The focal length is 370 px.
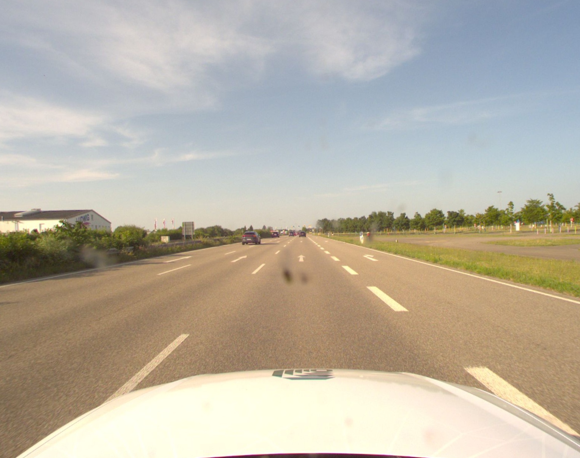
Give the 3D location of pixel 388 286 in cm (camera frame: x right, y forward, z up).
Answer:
(266, 985, -152)

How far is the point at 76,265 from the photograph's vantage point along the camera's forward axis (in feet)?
52.2

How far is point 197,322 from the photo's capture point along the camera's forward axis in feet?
20.7

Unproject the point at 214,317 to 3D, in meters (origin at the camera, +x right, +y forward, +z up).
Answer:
(-1.34, 6.57, -1.56)

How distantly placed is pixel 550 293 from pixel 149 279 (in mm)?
11250

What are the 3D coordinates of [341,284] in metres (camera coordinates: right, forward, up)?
(1.45, 10.29, -1.55)

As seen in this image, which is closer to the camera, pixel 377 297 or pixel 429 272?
pixel 377 297

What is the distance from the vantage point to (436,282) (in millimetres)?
10485

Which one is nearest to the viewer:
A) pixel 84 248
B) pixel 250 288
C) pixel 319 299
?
pixel 319 299

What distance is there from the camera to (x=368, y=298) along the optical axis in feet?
26.8

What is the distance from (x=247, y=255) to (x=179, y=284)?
12845mm

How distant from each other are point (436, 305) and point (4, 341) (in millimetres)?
7275

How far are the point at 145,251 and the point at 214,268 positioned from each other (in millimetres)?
10195

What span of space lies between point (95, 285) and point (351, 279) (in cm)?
769

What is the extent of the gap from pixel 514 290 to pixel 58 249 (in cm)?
1646

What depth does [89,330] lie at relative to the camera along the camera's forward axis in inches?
230

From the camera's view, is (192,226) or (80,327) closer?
(80,327)

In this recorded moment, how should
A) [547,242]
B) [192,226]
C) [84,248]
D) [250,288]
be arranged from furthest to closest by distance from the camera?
1. [192,226]
2. [547,242]
3. [84,248]
4. [250,288]

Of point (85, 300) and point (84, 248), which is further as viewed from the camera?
point (84, 248)

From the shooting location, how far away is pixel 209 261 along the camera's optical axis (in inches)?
774

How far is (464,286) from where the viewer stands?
949 cm

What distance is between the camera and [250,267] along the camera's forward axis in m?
15.7

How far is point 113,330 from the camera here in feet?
19.1
